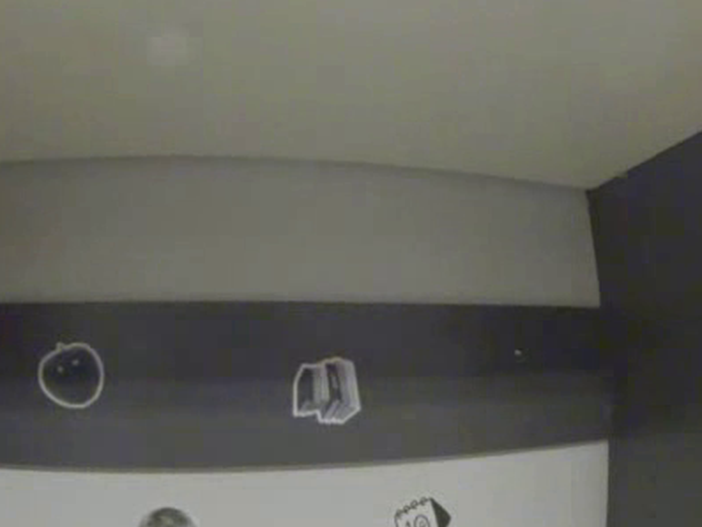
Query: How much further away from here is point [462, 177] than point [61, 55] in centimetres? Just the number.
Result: 18.2
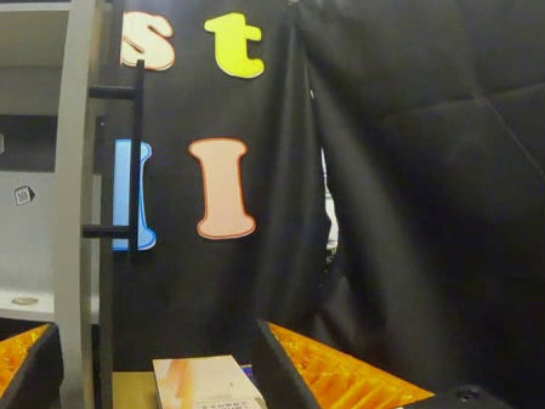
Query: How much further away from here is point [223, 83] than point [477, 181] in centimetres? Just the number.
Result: 40.7
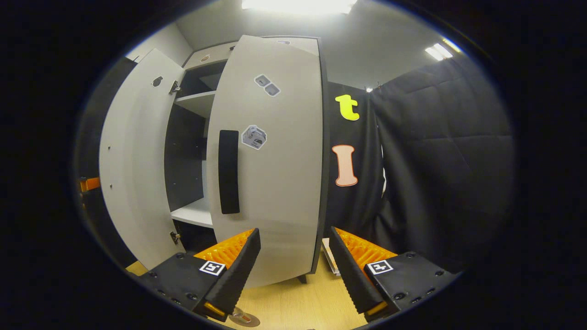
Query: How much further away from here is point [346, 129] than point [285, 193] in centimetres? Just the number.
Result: 66.8
